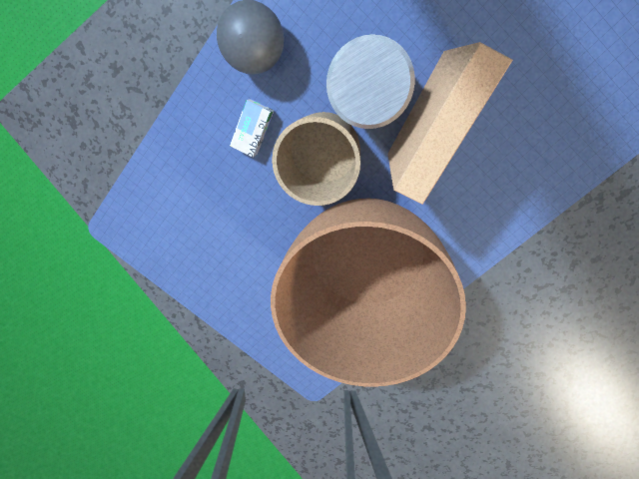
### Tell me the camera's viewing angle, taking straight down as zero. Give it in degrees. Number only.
24

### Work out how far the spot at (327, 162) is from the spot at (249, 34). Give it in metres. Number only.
0.158

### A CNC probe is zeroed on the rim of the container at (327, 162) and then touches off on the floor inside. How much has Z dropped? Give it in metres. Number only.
0.069

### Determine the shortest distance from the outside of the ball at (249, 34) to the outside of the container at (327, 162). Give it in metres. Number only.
0.058

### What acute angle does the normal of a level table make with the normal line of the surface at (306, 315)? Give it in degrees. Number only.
83

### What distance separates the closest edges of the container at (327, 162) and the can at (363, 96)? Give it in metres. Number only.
0.009

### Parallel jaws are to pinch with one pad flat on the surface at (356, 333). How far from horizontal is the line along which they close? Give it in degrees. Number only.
10

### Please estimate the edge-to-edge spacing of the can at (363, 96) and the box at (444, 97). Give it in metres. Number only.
0.018

